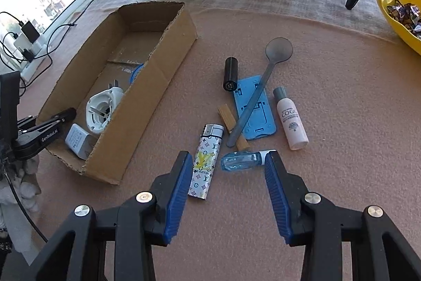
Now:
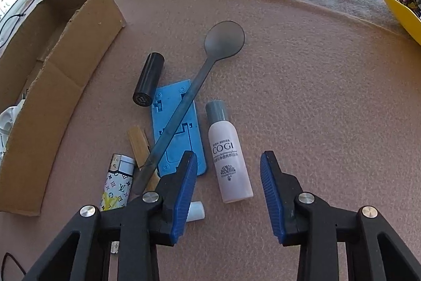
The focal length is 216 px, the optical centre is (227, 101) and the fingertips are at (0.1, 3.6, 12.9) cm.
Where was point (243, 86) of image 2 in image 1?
[294, 79]
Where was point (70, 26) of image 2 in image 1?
[167, 33]
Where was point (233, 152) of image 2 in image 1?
[295, 115]
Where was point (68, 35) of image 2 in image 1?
[165, 40]
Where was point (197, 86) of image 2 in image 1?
[265, 79]
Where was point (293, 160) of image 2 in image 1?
[330, 124]
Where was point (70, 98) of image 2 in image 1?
[160, 89]
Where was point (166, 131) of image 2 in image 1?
[248, 107]
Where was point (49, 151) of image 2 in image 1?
[139, 128]
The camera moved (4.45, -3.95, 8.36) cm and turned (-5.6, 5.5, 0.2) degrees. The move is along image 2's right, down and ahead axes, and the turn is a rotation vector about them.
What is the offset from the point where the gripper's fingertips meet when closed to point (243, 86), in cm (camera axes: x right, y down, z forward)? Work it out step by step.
Match in image 1: (294, 79)
Lens distortion: too large to triangulate
Depth: about 17.6 cm
Right of the camera = (x - centre x) * depth / focal length = (243 - 227) * 17.6 / 216 = 1.3 cm
Down from the camera = (y - centre y) * depth / focal length = (86 - 101) * 17.6 / 216 = -1.2 cm
Offset = (right, down, depth) - fingertips = (1.3, -1.2, 17.6) - (0.1, 3.6, 12.9) = (1.2, -4.8, 4.7) cm
Is that point where the fingertips would close? no
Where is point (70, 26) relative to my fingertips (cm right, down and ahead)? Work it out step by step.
Match in image 1: (167, 33)
Lens distortion: too large to triangulate
Depth: about 15.0 cm
Right of the camera: about -14.4 cm
Down from the camera: about -6.9 cm
Offset = (right, down, depth) - fingertips = (-14.4, -6.9, 15.0) - (0.1, 3.6, 12.9) = (-14.5, -10.5, 2.1) cm
Is that point where the fingertips would close? no
